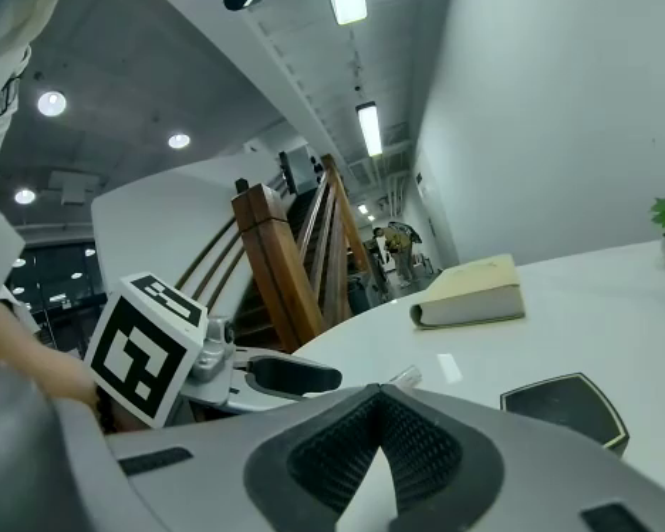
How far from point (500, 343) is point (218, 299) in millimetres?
2637

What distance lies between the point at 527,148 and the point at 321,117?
240.4cm

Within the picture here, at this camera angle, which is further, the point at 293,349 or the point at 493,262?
the point at 293,349

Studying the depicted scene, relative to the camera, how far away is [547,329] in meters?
0.15

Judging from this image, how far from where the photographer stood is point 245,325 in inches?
92.05

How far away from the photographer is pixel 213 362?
13.7 cm

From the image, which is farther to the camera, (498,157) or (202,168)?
(202,168)

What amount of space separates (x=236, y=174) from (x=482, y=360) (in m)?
4.28

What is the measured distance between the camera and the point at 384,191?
4.56 meters

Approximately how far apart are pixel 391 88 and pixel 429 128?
0.69 m

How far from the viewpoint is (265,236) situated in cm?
87.7

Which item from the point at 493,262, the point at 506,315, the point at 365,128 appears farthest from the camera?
the point at 365,128

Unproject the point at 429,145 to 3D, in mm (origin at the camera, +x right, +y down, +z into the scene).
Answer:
(1143, -1534, 2303)

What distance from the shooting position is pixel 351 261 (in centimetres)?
307.4

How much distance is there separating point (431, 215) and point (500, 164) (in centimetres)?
250.4

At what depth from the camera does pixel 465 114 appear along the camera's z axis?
1208mm

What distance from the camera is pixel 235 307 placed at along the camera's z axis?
8.323 feet

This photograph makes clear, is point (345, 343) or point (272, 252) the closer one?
point (345, 343)

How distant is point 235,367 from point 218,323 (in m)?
0.04

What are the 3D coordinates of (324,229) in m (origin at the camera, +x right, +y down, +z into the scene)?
(-0.068, -0.298, 1.776)

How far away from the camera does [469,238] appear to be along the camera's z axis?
199.1 cm

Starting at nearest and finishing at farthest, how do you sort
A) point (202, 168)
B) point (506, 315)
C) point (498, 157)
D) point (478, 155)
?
point (506, 315), point (498, 157), point (478, 155), point (202, 168)

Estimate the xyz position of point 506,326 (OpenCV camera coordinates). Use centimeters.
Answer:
(20.9, 7.3, 19.8)
